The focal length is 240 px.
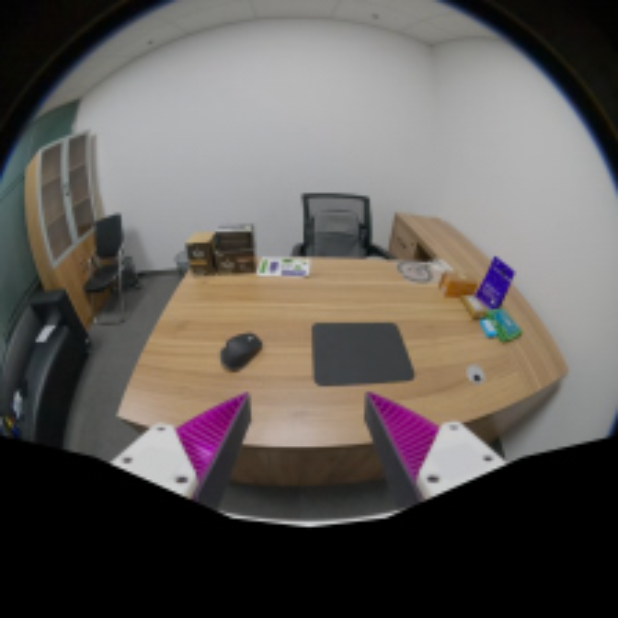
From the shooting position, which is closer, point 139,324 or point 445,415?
point 445,415

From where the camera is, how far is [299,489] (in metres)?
0.864

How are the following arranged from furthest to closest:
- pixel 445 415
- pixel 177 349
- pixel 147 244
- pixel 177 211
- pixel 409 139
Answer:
1. pixel 147 244
2. pixel 177 211
3. pixel 409 139
4. pixel 177 349
5. pixel 445 415

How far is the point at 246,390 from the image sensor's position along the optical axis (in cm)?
51.3

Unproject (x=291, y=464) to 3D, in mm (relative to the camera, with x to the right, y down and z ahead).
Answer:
(-48, 413, 537)

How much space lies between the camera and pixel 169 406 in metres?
0.452

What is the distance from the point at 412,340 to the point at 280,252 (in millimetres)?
1687

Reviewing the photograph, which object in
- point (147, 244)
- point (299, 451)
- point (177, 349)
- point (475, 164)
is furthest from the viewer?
point (147, 244)

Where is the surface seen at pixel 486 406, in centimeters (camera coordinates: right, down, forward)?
(46.9, 26.1, 46.2)

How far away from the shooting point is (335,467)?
570mm

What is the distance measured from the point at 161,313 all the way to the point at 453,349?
2.016 m

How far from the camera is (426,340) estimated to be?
651mm

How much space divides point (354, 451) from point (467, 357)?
1.426 feet

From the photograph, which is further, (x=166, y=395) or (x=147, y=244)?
(x=147, y=244)

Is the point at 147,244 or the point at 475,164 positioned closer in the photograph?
the point at 475,164

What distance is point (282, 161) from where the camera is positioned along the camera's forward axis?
163.4 cm

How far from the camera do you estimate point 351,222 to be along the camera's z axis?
1.300 m

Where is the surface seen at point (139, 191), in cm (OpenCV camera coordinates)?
(-159.7, -109.1, 162.8)

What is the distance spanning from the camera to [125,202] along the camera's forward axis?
1.660 metres

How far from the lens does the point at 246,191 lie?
1.773 metres

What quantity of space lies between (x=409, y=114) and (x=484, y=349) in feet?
6.096

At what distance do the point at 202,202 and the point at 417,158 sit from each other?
1.870 meters

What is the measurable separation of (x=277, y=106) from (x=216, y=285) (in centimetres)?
154.2
